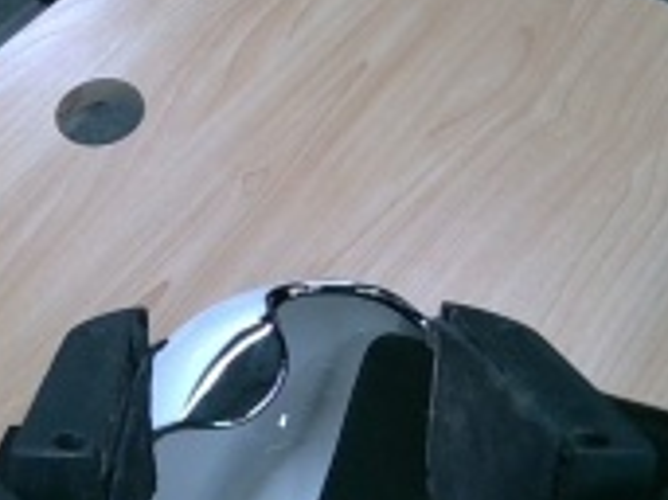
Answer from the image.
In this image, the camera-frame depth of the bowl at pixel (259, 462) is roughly 330 mm.
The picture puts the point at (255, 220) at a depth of 423 mm.
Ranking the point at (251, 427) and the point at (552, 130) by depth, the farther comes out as the point at (552, 130).
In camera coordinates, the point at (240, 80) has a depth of 476 mm.
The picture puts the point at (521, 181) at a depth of 443 mm.
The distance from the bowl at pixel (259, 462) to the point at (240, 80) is 231 mm.
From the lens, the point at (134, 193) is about 430 mm away.
